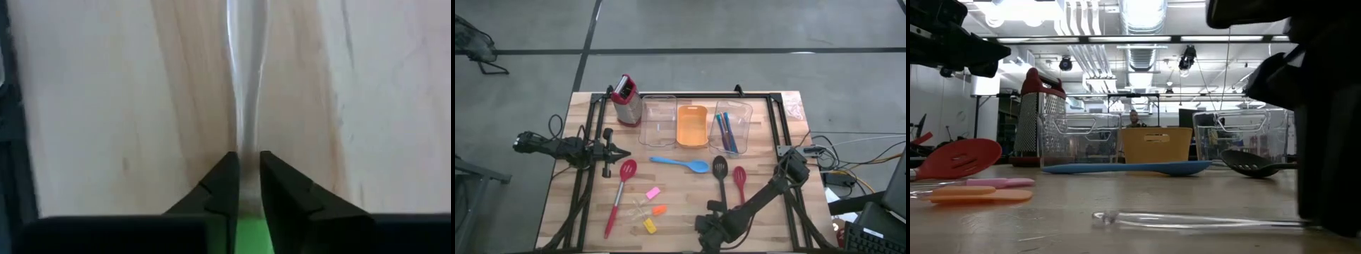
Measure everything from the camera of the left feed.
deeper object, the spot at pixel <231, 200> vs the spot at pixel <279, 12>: the spot at pixel <279, 12>
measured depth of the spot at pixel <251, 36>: 0.099 m
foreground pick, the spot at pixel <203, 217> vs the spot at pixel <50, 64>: the spot at pixel <203, 217>
